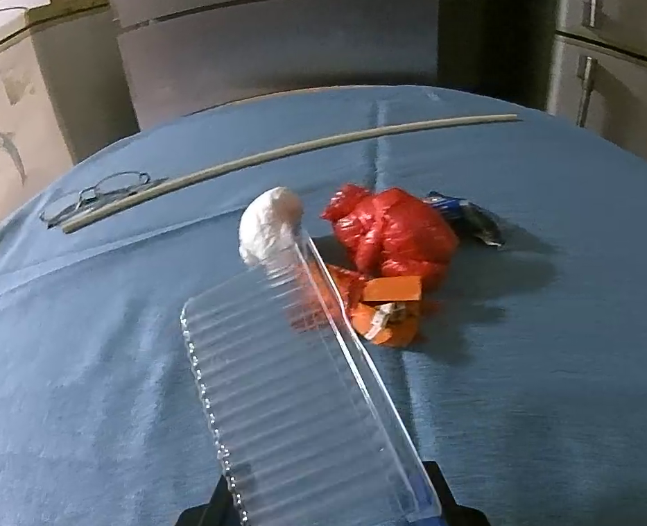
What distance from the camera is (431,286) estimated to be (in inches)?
10.19

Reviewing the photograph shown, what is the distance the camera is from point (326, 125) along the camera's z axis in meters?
0.541

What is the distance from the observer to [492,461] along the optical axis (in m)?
0.179

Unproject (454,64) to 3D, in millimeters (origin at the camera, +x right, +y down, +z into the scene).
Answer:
(429, -697, 1299)

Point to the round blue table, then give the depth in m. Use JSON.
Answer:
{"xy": [50, 413], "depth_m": 0.221}

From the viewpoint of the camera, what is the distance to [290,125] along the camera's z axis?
554 millimetres

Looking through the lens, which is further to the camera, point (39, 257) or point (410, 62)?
point (410, 62)

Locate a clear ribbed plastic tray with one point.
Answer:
(288, 413)

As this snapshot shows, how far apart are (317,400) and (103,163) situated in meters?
0.576

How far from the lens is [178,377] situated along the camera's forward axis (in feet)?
0.774

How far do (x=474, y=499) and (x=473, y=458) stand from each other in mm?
22

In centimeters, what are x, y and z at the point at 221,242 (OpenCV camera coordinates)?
(-8.2, -1.8, 34.2)

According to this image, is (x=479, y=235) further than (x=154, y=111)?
No

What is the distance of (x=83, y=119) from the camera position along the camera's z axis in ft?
3.116

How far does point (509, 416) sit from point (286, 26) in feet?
2.401

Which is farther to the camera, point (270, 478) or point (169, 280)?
point (169, 280)

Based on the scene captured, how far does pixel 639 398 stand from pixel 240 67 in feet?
2.593

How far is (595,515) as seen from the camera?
14.8 centimetres

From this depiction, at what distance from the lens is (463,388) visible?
21.4 centimetres
